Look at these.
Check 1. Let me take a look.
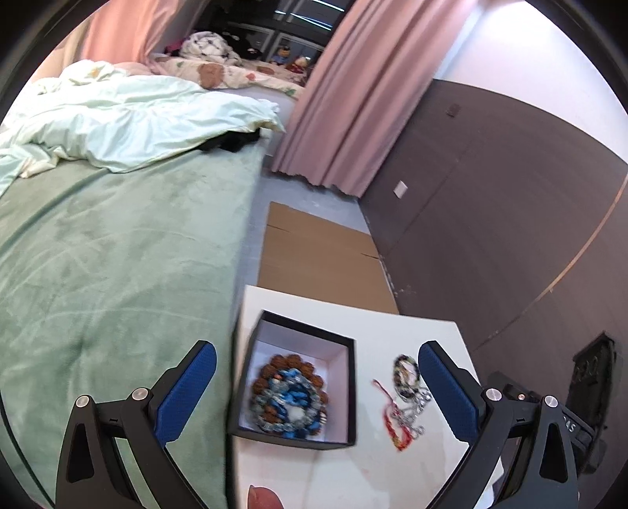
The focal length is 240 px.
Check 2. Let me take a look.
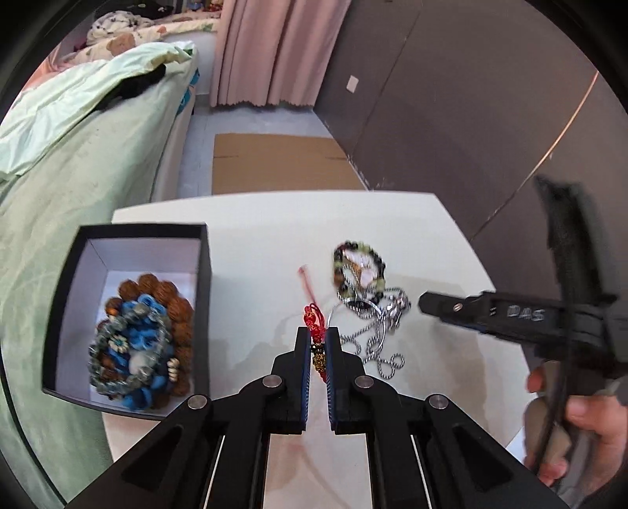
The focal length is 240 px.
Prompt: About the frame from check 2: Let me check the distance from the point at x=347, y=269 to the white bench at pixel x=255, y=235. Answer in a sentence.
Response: The Euclidean distance from the point at x=347, y=269 to the white bench at pixel x=255, y=235 measures 0.090 metres.

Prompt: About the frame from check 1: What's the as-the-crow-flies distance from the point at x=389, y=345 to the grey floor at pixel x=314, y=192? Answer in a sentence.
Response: The real-world distance between the point at x=389, y=345 and the grey floor at pixel x=314, y=192 is approximately 1.486 metres.

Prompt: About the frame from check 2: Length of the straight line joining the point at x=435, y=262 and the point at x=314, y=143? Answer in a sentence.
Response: The 3D distance between the point at x=435, y=262 and the point at x=314, y=143 comes to 1.176 metres.

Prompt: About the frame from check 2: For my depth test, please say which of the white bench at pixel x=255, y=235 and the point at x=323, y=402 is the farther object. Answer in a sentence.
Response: Of the white bench at pixel x=255, y=235 and the point at x=323, y=402, the more distant from the viewpoint is the white bench at pixel x=255, y=235.

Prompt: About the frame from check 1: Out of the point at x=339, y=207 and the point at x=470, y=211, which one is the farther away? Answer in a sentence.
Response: Between the point at x=470, y=211 and the point at x=339, y=207, the one that lies farther from the camera is the point at x=339, y=207.

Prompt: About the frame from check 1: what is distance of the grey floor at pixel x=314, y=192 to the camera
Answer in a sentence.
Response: The grey floor at pixel x=314, y=192 sits 1.665 metres from the camera.

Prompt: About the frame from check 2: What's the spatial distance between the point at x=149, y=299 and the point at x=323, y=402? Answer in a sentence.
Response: distance from the point at x=149, y=299 to the point at x=323, y=402 is roughly 0.145 metres

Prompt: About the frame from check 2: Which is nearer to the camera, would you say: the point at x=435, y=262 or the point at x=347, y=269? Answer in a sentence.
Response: Between the point at x=435, y=262 and the point at x=347, y=269, the one closer to the camera is the point at x=347, y=269.

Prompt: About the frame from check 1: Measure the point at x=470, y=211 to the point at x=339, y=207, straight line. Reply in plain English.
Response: Straight-line distance, the point at x=470, y=211 to the point at x=339, y=207: 0.968 metres.

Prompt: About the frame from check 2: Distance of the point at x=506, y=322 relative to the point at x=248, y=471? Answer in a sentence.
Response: distance from the point at x=248, y=471 to the point at x=506, y=322 is roughly 0.131 metres

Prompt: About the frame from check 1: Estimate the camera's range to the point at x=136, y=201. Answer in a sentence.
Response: The point at x=136, y=201 lies at roughly 0.317 metres from the camera.

